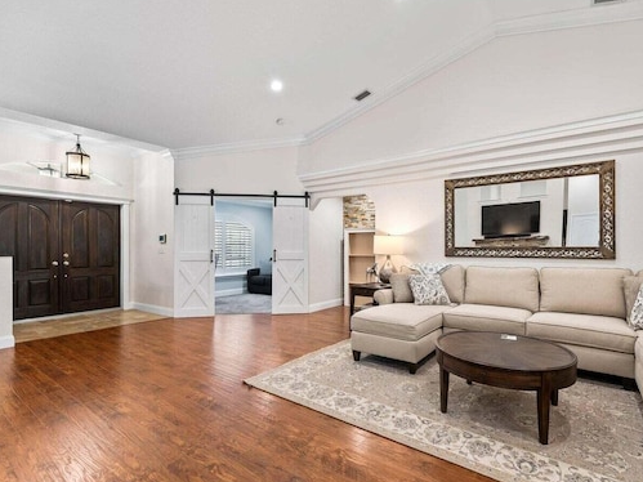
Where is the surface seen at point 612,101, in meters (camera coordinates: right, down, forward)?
(3.14, -1.50, 3.56)

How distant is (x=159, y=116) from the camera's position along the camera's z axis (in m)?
5.26

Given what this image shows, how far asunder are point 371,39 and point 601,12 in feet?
8.13

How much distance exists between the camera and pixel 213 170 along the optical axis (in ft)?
21.7

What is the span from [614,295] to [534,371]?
6.59 feet

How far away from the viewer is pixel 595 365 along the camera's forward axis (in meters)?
2.91

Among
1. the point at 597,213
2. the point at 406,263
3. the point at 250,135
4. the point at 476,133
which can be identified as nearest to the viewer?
the point at 597,213

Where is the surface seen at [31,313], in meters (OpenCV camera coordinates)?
(-4.89, 1.25, 6.25)

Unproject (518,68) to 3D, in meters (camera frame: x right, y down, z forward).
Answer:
(2.44, -2.11, 4.17)

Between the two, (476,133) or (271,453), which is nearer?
(271,453)

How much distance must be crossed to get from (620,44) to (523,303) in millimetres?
2961

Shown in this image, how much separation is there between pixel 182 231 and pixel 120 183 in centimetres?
198

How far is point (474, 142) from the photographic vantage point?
4.46m

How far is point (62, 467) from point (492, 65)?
560 centimetres

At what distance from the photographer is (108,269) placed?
23.7ft

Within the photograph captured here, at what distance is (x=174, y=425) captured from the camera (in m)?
2.52

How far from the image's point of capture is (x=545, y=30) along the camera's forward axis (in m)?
3.99

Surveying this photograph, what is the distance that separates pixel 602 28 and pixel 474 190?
2.13 m

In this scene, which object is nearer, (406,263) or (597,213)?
(597,213)

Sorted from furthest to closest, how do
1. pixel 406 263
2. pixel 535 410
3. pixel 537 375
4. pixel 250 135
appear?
pixel 250 135, pixel 406 263, pixel 535 410, pixel 537 375

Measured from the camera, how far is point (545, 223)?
13.3ft

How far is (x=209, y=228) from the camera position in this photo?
6536 mm

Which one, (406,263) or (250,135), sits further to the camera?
(250,135)
